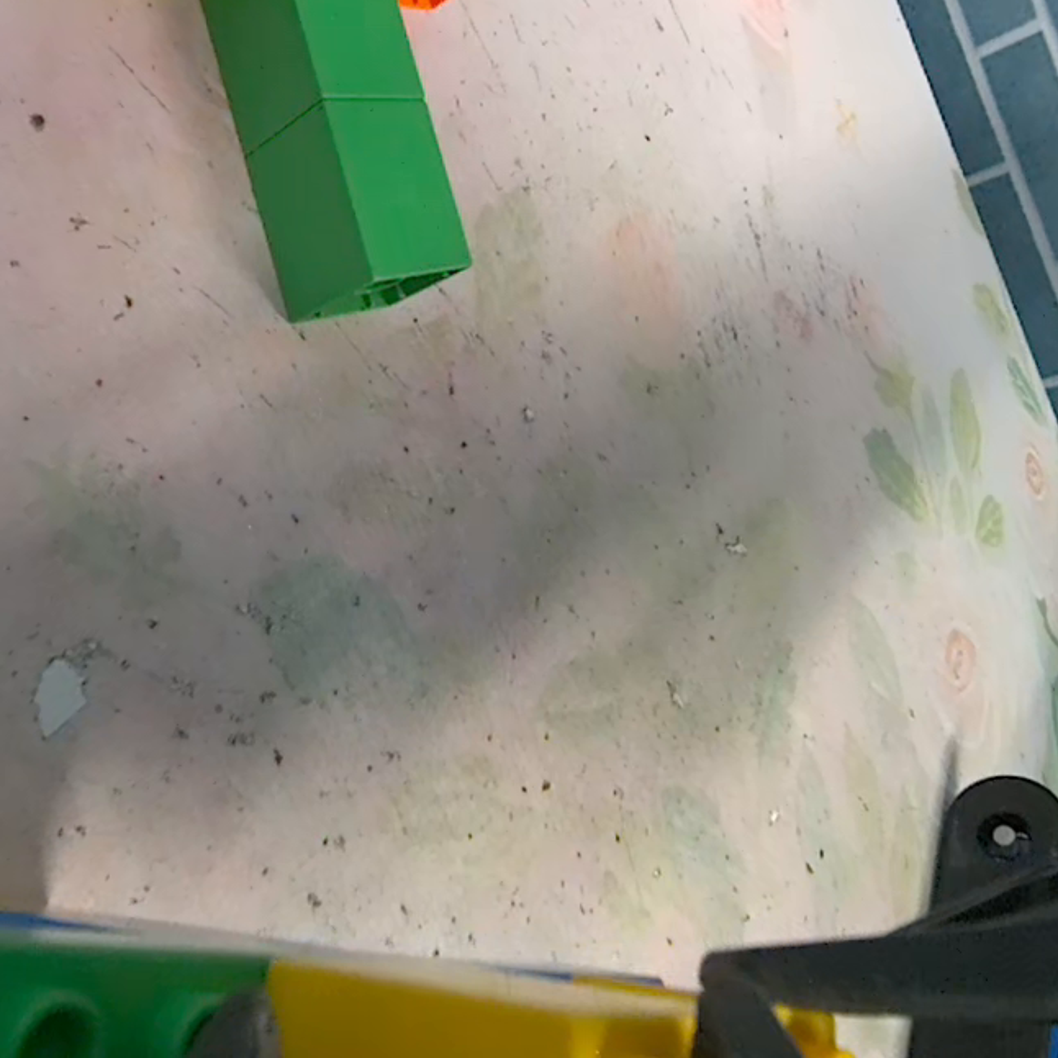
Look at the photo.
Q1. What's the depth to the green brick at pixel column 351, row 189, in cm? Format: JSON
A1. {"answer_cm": 24.0}

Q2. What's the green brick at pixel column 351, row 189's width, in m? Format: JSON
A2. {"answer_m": 0.043}

